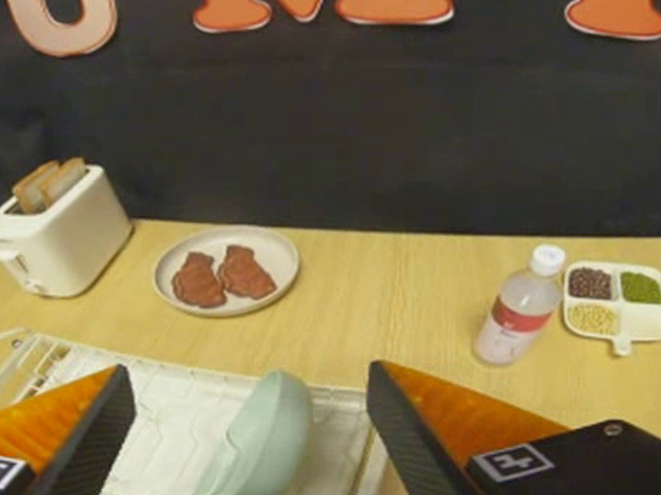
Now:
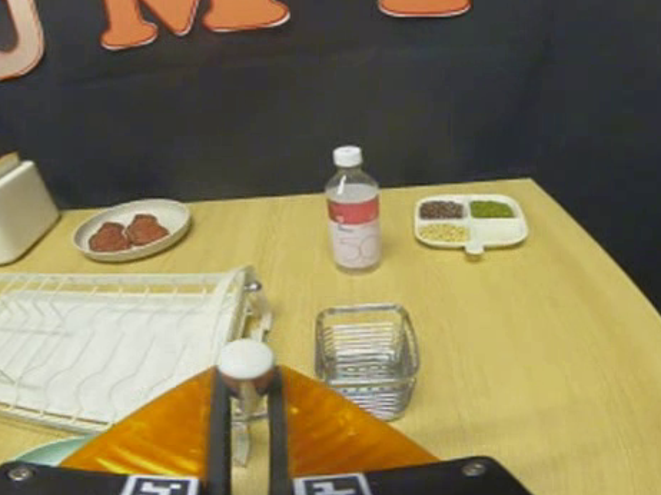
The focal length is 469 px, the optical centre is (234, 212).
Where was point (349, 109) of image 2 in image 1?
[506, 136]
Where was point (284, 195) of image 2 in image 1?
[410, 232]
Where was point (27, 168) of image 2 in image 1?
[95, 177]
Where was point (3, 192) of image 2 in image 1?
[64, 217]
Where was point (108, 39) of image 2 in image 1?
[203, 17]
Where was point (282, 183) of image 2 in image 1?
[411, 216]
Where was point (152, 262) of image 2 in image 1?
[251, 322]
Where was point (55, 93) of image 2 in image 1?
[131, 77]
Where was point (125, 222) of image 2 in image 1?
[216, 255]
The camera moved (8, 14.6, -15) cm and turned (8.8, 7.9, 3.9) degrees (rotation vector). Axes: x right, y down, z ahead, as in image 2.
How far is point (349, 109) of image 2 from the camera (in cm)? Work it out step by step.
Match in image 1: (506, 136)
Lens distortion: too large to triangulate
Depth ≈ 72.5 cm
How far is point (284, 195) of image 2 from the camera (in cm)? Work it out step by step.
Match in image 1: (410, 232)
Lens distortion: too large to triangulate
Depth ≈ 82.5 cm
